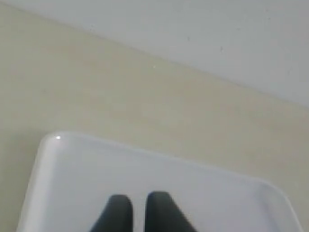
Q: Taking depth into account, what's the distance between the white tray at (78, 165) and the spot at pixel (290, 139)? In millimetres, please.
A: 319 millimetres
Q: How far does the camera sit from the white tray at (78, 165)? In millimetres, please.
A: 406 millimetres
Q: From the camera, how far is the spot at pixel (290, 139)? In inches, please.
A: 23.7 inches
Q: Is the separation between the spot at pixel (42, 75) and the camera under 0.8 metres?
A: yep
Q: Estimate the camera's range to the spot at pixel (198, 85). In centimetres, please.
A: 64.4 centimetres
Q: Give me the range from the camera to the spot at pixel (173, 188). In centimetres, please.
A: 42.7 centimetres
